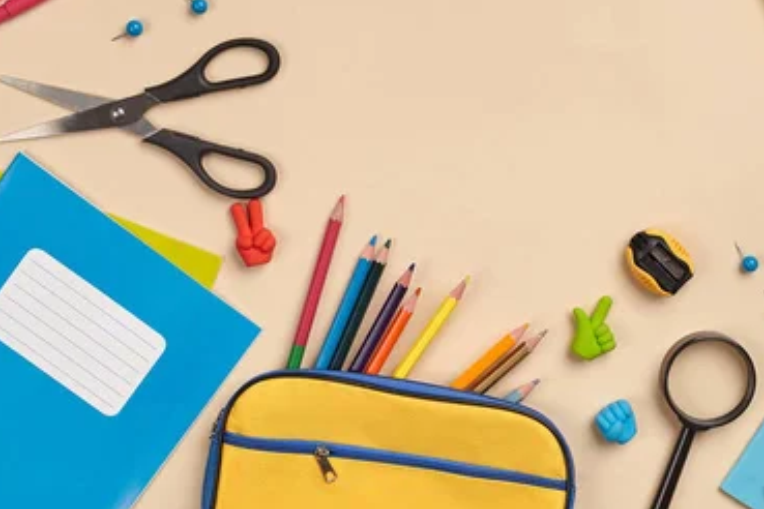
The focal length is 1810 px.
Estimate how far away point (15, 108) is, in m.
1.105
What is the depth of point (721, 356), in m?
1.130
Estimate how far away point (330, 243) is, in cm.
110.7
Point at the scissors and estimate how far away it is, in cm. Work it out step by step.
Location: (152, 98)
Endpoints: (1, 81), (270, 79)
Span in pixels = sqrt((270 - 1)^2 + (81 - 79)^2) = 269 px
Real span ≈ 16.4 cm
Depth = focal length * real span / span in pixels = 1810 * 16.4 / 269 = 110.3 cm
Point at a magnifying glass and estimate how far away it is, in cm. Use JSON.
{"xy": [692, 418], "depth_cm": 110.8}
